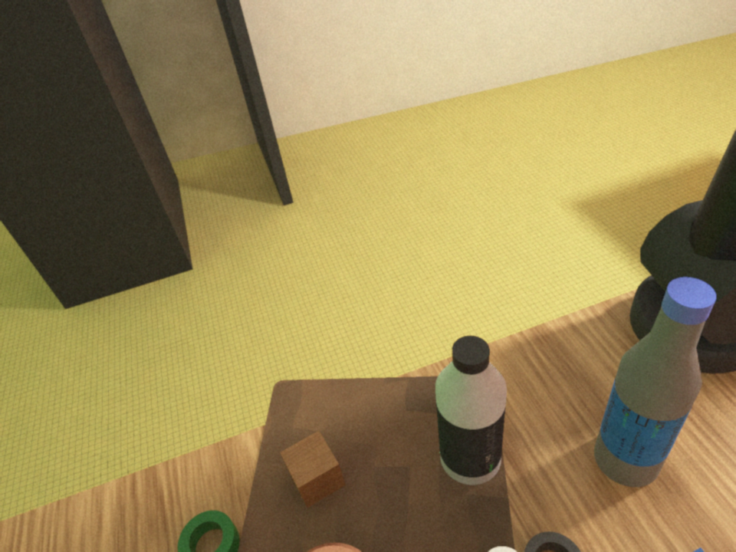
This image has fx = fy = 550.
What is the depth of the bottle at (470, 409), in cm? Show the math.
Real size: about 5.7 cm
Edge pixels: (437, 409), (504, 409)
Size in pixels = 504 - 437 = 67 px
Depth = focal length * real size / size in pixels = 550 * 5.7 / 67 = 46.8 cm
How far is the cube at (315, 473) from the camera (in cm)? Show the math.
Real size: about 5.8 cm
Edge pixels: (298, 442), (327, 495)
Size in pixels = sqrt((327 - 298)^2 + (495 - 442)^2) = 60 px
Depth = focal length * real size / size in pixels = 550 * 5.8 / 60 = 53.2 cm
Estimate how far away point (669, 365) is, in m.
0.414
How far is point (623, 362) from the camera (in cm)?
45.3
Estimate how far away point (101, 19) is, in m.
1.813
